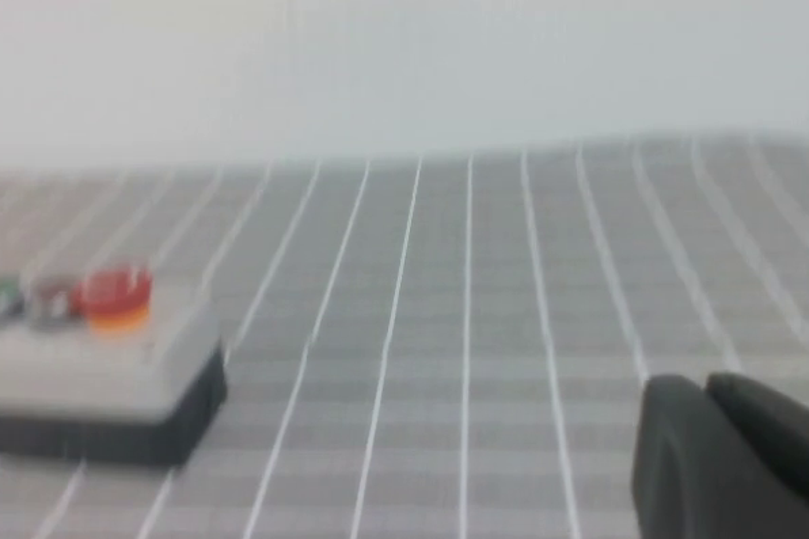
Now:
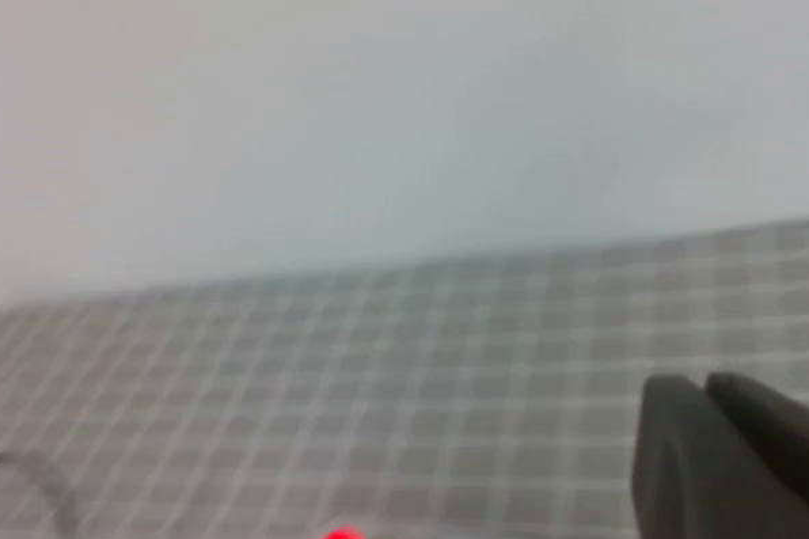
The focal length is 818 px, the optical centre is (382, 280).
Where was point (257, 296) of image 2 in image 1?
out of view
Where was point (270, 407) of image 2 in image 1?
out of view
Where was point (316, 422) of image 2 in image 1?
out of view
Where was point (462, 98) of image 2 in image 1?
out of view
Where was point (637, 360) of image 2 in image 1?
[274, 239]
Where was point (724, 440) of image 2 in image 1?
on the gripper
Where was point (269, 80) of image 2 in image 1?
out of view
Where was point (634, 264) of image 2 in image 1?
[290, 187]
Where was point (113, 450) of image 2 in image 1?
out of view
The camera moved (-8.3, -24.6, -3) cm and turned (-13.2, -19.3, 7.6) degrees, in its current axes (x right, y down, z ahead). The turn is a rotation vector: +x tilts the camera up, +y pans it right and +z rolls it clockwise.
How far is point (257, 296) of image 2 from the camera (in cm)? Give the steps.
Match in image 1: out of view, so can't triangulate
Estimated depth ≈ 92.5 cm
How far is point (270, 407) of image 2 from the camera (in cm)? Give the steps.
Match in image 1: out of view, so can't triangulate
Estimated depth ≈ 76.9 cm
